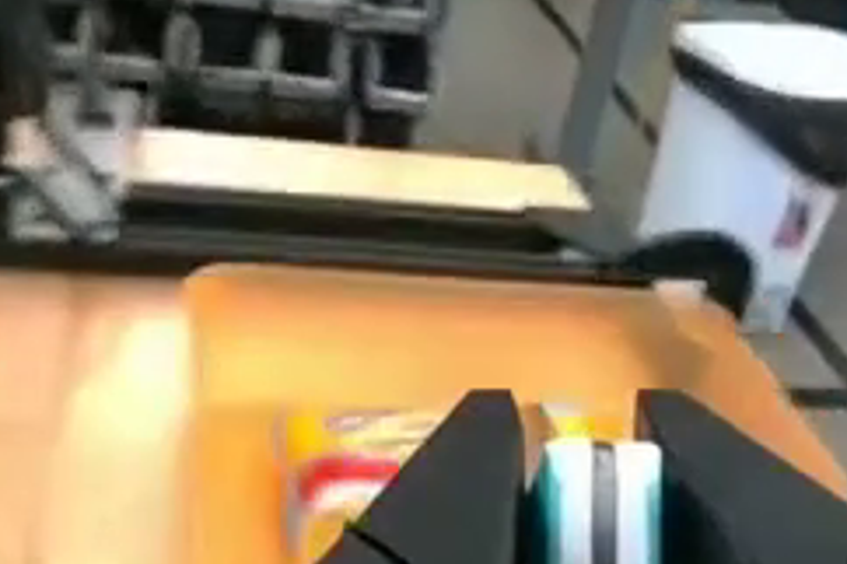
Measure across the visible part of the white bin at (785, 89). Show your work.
Real span: about 36.3 cm
Edges: (667, 115), (836, 200)
Span in pixels = sqrt((836 - 667)^2 + (200 - 115)^2) = 189 px
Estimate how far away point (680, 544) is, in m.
0.085
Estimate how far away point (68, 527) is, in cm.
43.1
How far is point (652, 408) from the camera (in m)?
0.101
